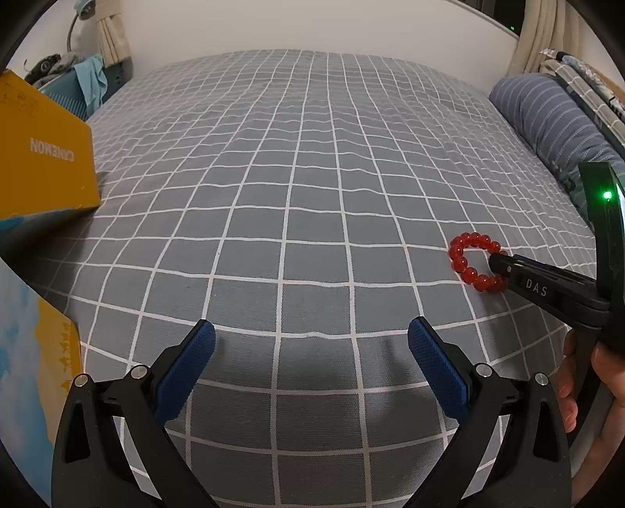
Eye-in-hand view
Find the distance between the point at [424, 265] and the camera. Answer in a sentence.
The point at [424, 265] lies at roughly 18.0 cm from the camera.
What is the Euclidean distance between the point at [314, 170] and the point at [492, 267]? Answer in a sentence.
The direct distance between the point at [314, 170] and the point at [492, 267] works out to 20.8 cm.
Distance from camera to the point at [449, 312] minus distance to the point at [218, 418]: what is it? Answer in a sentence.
The camera's distance to the point at [449, 312] is greater than its distance to the point at [218, 418] by 4.9 cm.
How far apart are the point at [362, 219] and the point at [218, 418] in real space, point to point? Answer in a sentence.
A straight line from the point at [362, 219] to the point at [218, 418] would be 18.8 cm long.
